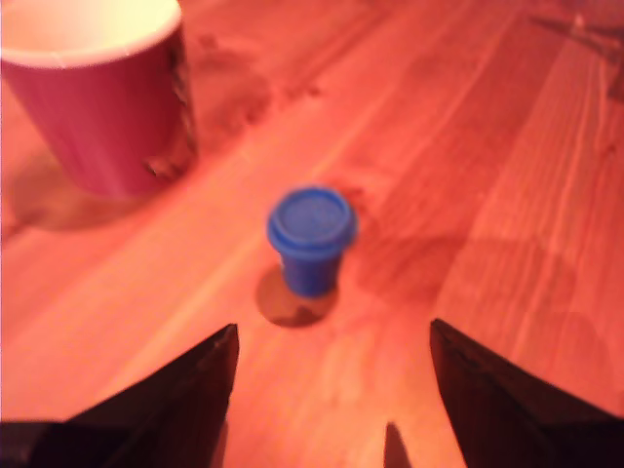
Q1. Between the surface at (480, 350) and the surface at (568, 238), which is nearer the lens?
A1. surface at (480, 350)

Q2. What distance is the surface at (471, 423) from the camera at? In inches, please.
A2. 3.9

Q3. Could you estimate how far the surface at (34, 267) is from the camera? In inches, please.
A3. 7.8

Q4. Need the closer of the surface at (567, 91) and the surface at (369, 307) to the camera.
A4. surface at (369, 307)

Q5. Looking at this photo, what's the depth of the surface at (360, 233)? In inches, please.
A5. 8.6

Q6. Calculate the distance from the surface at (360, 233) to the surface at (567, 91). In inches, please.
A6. 8.1

